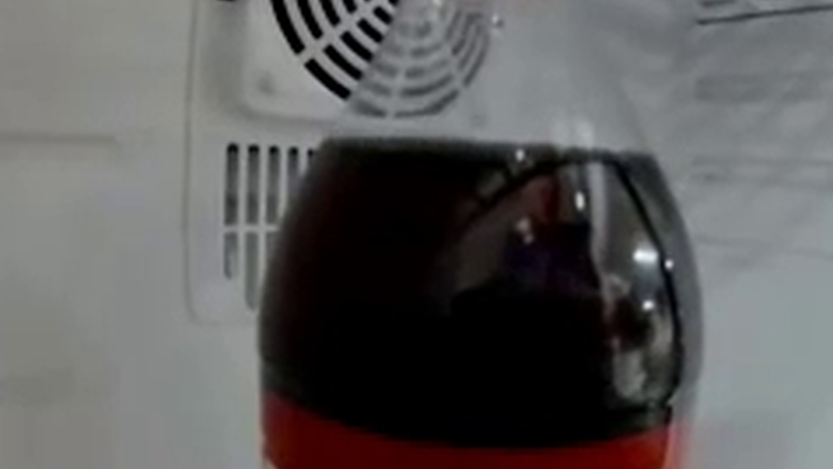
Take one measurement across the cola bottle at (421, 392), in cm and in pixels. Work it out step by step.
Actual size ≈ 4.5 cm
Edge pixels: (264, 392), (691, 392)
Apparent size = 691 − 264 = 427 px
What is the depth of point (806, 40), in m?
0.206
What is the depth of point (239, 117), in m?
0.132
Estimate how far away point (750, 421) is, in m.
0.238
